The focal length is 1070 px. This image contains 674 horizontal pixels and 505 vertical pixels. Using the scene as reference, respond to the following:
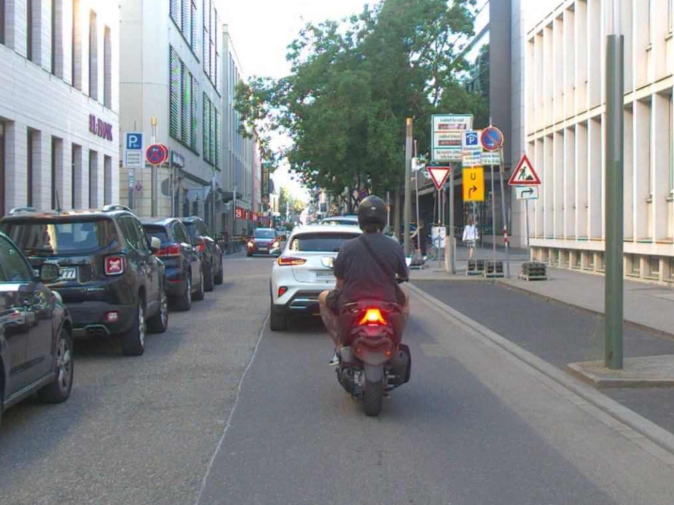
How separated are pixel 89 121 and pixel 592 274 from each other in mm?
15288

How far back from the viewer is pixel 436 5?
4885 cm

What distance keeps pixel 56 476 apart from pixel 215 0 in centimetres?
7361

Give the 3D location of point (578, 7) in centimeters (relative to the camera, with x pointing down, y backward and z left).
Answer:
(-633, -2868, -656)

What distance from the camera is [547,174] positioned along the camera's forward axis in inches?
1287

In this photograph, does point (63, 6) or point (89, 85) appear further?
point (89, 85)

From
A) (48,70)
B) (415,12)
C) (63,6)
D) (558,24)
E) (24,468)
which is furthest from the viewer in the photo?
(415,12)

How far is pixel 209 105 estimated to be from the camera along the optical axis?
2914 inches

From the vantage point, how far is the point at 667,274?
2237 cm

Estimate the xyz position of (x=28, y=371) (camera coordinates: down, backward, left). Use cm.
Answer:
(83, -789, 224)

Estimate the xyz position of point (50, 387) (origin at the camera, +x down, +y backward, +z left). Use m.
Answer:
(1.05, -8.86, 2.34)

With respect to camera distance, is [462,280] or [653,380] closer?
[653,380]

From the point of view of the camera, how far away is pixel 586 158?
28771mm

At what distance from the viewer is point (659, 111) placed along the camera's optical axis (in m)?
22.3

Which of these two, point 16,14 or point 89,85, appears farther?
point 89,85

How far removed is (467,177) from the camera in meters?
29.6

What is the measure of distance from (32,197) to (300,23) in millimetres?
30488

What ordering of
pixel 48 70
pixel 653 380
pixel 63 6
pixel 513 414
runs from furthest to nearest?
pixel 63 6
pixel 48 70
pixel 653 380
pixel 513 414

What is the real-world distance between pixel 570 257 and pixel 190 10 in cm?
3665

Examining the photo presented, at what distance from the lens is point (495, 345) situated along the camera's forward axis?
13959mm

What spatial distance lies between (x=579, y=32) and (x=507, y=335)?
1591 cm

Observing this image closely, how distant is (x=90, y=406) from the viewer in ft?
30.7

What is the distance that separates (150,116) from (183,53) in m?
8.37
